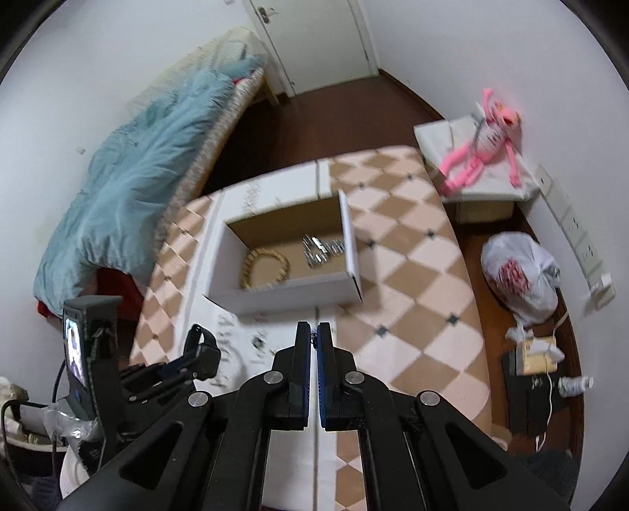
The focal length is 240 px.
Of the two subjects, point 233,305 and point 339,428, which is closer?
point 339,428

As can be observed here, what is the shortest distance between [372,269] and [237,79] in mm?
1781

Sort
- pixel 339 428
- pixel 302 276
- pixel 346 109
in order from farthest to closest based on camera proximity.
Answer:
pixel 346 109
pixel 302 276
pixel 339 428

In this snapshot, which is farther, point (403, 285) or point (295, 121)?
point (295, 121)

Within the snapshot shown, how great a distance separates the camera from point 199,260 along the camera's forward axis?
42.0cm

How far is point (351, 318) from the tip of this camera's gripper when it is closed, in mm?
158

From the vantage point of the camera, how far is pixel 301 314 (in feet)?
0.989

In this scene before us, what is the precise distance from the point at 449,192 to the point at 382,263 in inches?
18.58

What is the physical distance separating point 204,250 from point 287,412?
422mm

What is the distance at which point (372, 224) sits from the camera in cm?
33.6

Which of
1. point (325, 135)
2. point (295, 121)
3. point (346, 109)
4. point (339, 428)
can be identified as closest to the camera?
point (339, 428)

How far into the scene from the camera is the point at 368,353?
25.1 cm

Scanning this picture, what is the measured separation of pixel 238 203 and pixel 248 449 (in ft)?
1.561

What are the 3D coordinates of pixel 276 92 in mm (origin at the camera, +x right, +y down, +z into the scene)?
(-350, -1738, 1927)

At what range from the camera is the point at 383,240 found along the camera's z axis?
1.043ft

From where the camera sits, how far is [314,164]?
1.492 feet

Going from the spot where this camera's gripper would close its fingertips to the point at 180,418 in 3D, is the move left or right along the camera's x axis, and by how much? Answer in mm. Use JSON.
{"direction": "left", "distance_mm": 40}

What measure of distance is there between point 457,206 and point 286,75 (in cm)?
211.0

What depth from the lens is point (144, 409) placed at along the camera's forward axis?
120mm

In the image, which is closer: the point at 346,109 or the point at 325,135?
the point at 325,135

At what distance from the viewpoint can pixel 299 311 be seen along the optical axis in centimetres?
30.4

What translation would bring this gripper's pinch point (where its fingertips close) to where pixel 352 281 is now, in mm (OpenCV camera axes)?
(38, -23, 107)

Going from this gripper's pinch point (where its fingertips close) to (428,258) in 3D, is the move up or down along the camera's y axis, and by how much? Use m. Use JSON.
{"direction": "up", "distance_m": 0.047}

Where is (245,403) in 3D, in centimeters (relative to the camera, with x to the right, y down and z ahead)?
(-2.1, 4.2, 6.5)

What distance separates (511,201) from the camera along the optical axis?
574 mm

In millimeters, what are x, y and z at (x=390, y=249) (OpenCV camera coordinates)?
(103, -24, 307)

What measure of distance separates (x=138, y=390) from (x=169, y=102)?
204.5 centimetres
